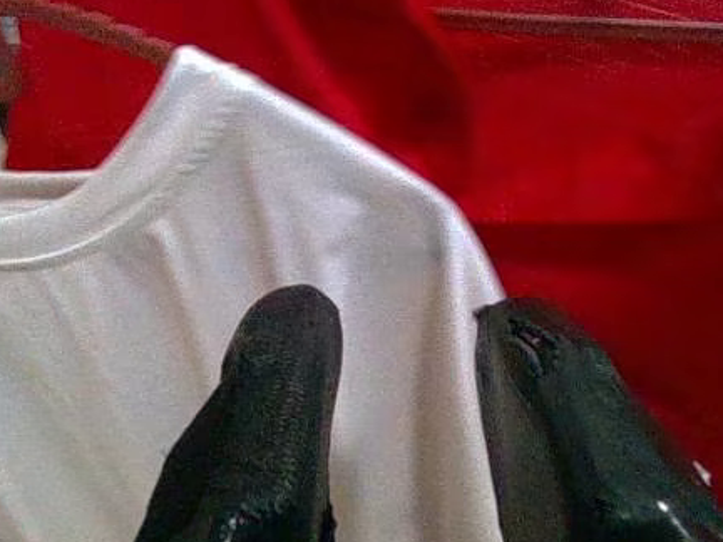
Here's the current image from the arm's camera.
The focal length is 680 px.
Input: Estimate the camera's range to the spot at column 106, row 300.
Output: 22.8 centimetres
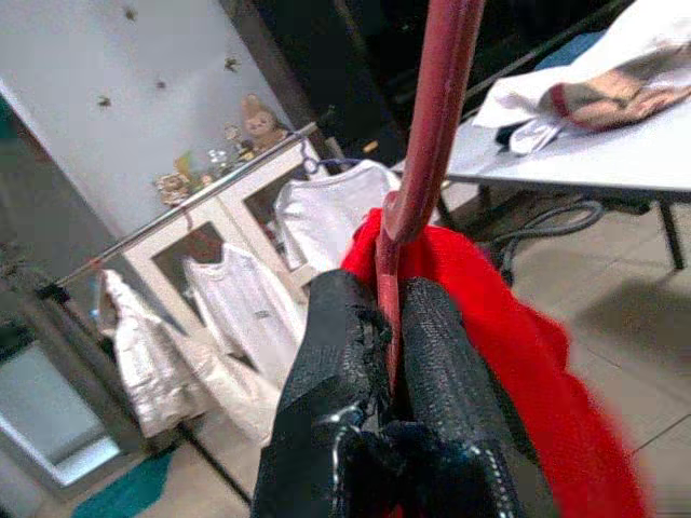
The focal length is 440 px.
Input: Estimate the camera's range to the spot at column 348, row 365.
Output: 6.2 centimetres
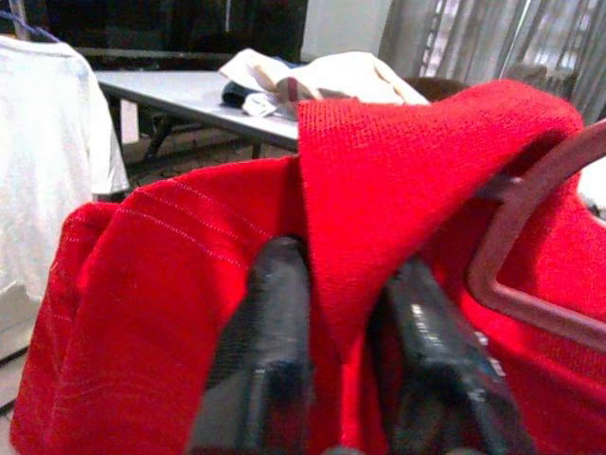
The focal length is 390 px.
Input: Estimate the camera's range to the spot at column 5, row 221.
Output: 72.8 centimetres
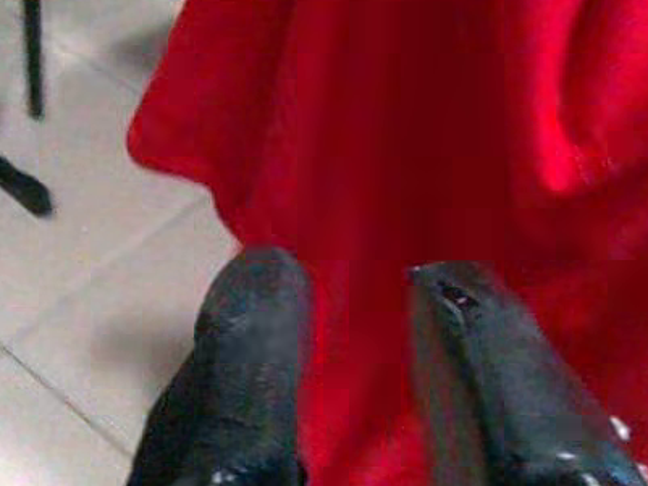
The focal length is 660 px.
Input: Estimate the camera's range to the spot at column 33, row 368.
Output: 79.4 centimetres
